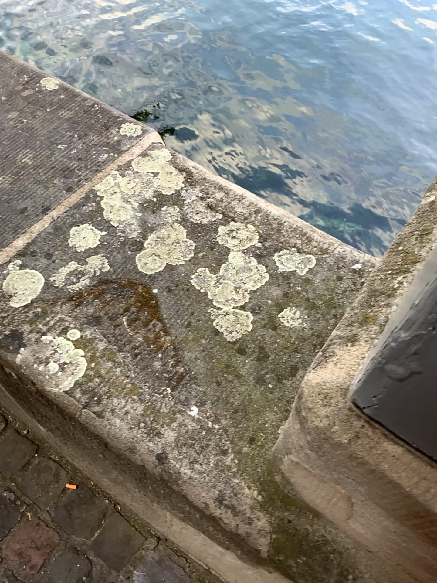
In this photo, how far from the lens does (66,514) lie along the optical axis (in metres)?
1.11

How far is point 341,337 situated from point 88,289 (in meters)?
0.38

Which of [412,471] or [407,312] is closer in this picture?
[407,312]

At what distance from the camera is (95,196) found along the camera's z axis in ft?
2.40

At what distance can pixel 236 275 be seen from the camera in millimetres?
658

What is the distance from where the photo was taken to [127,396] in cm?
56

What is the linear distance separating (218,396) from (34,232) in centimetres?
35

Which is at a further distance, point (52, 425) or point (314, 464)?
point (52, 425)

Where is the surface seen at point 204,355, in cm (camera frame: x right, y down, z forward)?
(-2, 8, 60)

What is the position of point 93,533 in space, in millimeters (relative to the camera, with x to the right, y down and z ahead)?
(-282, 543, 1090)

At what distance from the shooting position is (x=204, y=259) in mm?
674

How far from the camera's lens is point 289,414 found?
40cm

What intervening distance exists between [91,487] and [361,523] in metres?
0.87

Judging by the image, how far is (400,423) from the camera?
30 cm

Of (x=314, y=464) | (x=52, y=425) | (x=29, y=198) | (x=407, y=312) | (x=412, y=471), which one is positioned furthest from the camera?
(x=52, y=425)

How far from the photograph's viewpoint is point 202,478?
518mm

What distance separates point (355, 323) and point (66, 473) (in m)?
1.00

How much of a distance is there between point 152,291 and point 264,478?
271 mm

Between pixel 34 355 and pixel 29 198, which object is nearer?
pixel 34 355

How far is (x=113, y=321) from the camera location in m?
0.62

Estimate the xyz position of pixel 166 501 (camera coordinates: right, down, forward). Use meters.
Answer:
(-0.08, 0.30, 0.69)

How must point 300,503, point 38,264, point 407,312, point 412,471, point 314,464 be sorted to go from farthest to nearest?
point 38,264, point 300,503, point 314,464, point 412,471, point 407,312

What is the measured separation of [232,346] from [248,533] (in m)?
0.21
